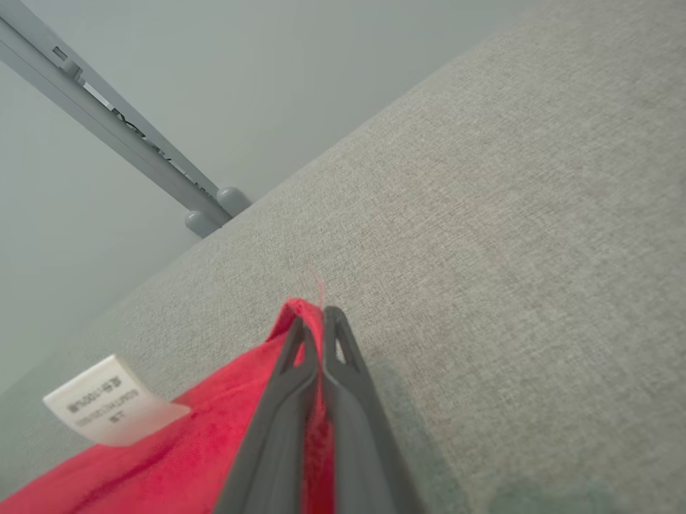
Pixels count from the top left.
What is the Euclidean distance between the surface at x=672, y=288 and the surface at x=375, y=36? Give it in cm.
49.7 cm
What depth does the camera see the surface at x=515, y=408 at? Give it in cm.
11.0 cm.
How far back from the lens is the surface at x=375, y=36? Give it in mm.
500 mm from the camera.
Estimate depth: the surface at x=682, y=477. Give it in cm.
Approximately 8.6 cm.
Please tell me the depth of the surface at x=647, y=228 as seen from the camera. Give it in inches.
It's roughly 4.9 in from the lens.
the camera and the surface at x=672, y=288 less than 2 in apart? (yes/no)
no
